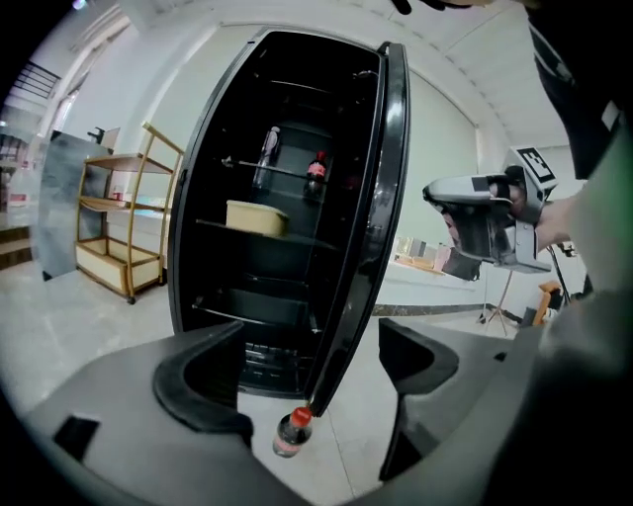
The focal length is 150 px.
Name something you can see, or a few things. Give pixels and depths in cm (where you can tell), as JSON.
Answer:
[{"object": "black fridge", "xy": [247, 287], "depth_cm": 45.8}, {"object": "bottle", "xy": [293, 435]}, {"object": "wooden cart", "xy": [114, 222]}]

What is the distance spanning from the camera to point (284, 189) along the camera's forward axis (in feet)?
1.711

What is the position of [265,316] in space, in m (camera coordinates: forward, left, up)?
(0.427, 0.155, -0.203)

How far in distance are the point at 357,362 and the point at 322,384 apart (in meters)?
0.373

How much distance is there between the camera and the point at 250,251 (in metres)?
0.549

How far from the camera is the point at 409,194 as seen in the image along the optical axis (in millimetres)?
1115

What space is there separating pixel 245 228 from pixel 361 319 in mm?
277

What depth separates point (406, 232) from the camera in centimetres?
116.6

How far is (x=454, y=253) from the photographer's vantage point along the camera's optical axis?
1.185 m

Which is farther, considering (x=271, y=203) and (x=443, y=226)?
(x=443, y=226)

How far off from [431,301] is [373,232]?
1370mm

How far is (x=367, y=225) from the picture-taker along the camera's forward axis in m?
0.231

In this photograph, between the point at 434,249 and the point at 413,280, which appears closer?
the point at 413,280

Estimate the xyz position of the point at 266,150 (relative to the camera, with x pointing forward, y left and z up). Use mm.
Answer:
(451, 171, 353)

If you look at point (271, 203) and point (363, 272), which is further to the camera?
point (271, 203)

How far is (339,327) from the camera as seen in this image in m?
0.260

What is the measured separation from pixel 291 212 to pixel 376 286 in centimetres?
41.1

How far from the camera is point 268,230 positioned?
28.2 centimetres
